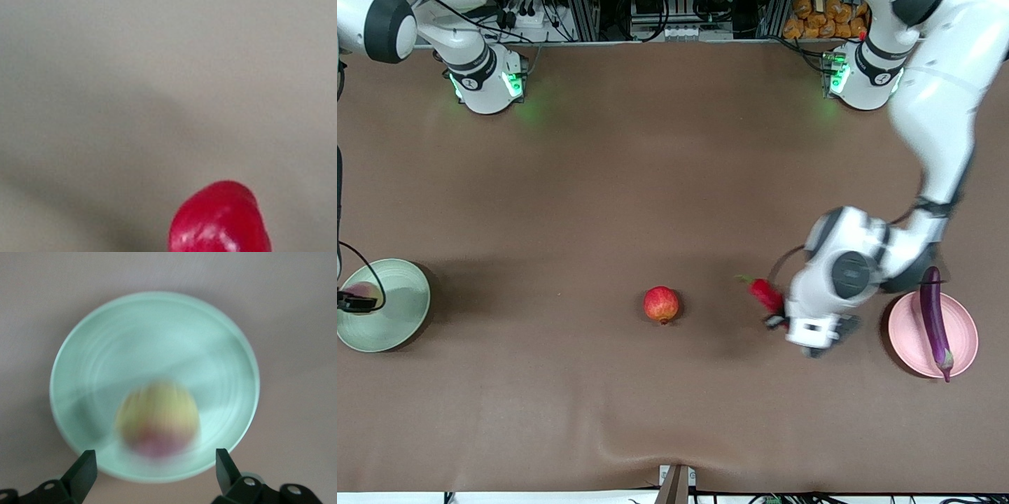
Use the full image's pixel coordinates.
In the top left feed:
The z-distance from the camera to the spot at pixel x=306, y=179 is 210 mm.
Along the camera's viewing axis, the spot at pixel x=165, y=48 is 210 mm out.
The z-distance from the camera to the spot at pixel x=116, y=70 is 214 mm.
The picture puts the spot at pixel x=140, y=128 at a depth of 217 mm.
Measured in 3D, the distance from the spot at pixel x=116, y=70 to the spot at pixel x=165, y=122 is 29 mm.
The spot at pixel x=260, y=37 sits 203 mm from the camera.
Measured point to point, the spot at pixel x=165, y=48 and the spot at pixel x=306, y=179 are 80 mm apart.
